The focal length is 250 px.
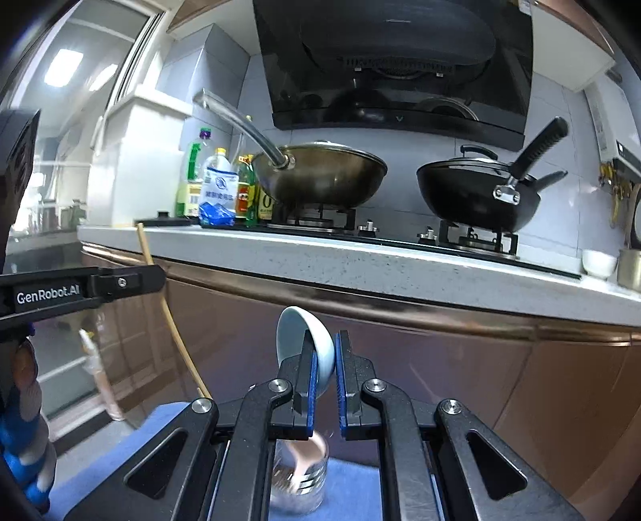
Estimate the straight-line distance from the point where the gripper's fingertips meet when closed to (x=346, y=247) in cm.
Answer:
14.9

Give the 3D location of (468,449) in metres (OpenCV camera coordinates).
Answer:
(0.039, 0.049, 0.047)

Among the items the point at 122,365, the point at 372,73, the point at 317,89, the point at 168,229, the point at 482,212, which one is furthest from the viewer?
the point at 317,89

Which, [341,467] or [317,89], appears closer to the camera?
[341,467]

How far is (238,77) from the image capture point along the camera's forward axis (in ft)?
2.619

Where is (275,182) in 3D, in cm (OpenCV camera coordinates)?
(-11.3, -20.1, 51.5)

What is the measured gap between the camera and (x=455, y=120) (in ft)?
2.000

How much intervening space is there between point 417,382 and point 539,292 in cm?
18.8

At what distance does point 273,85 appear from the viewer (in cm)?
66.2

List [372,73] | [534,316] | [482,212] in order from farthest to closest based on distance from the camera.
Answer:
[372,73], [482,212], [534,316]

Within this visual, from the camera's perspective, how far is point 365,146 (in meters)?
0.776

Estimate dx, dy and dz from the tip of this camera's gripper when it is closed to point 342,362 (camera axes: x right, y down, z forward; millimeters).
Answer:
(6, 1, -30)

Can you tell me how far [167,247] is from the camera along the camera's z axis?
34.0 cm

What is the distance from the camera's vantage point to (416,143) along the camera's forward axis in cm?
72.5

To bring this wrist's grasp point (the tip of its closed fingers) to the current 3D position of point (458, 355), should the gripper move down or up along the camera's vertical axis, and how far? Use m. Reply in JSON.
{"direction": "down", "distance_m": 0.062}

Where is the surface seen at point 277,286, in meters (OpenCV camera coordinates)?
(-0.060, 0.016, 0.301)

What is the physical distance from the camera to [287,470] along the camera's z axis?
220mm

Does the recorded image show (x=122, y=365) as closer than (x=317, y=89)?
Yes

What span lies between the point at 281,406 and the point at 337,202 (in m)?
0.515

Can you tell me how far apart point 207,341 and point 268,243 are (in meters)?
0.206

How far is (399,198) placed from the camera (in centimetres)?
78.6

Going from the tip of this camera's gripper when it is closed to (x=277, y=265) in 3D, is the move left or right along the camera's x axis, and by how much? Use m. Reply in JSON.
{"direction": "left", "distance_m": 0.059}

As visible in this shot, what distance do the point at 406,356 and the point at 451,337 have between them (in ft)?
0.192

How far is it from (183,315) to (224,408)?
14.20 inches

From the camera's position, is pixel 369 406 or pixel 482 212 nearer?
pixel 369 406

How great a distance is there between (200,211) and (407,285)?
1.826ft

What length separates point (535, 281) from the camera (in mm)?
205
